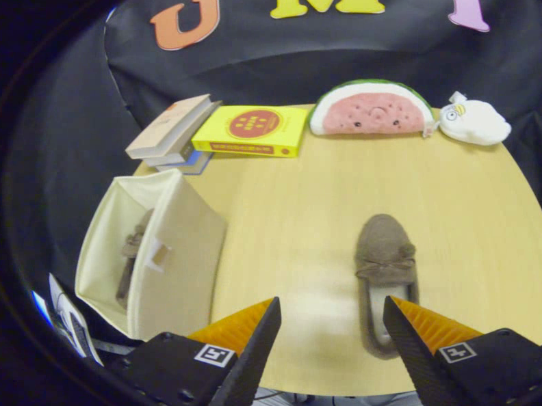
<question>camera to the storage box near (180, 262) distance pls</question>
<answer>Around 10.5 in.</answer>
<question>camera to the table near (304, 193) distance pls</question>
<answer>Around 16.2 in.</answer>
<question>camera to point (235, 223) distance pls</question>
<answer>Around 15.8 in.</answer>
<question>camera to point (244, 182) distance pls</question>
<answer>Around 18.4 in.</answer>
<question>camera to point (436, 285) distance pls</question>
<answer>Around 9.2 in.</answer>
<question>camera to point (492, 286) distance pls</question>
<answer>Around 7.4 in.</answer>
